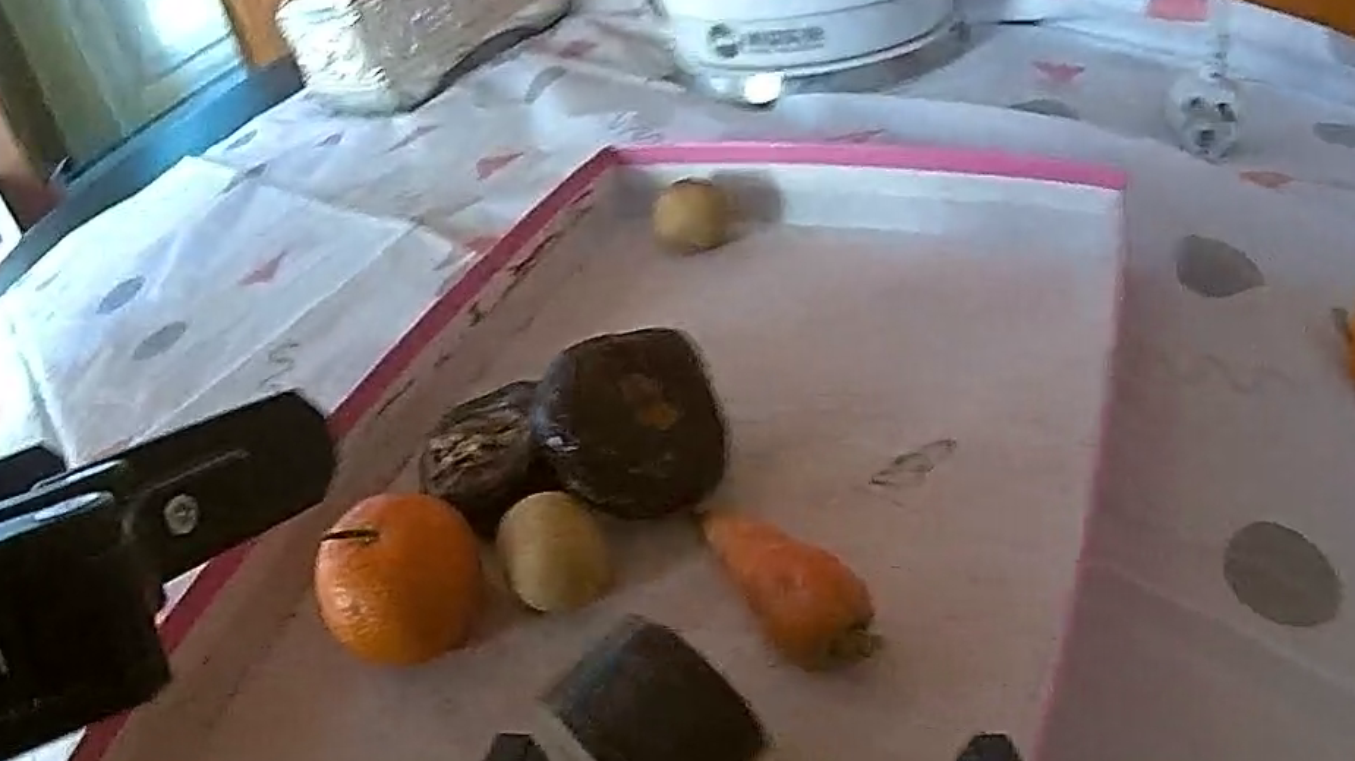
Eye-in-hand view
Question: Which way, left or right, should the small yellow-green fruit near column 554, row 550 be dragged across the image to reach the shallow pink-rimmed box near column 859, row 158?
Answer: right

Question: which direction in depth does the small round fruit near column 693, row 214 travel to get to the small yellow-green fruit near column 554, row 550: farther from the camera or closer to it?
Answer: closer

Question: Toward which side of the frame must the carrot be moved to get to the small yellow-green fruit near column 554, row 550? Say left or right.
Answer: left

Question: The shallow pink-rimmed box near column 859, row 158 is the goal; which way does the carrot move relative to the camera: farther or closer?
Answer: farther

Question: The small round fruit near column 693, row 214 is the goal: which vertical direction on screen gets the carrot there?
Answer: up

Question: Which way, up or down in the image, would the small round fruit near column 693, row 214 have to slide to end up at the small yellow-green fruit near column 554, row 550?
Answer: down

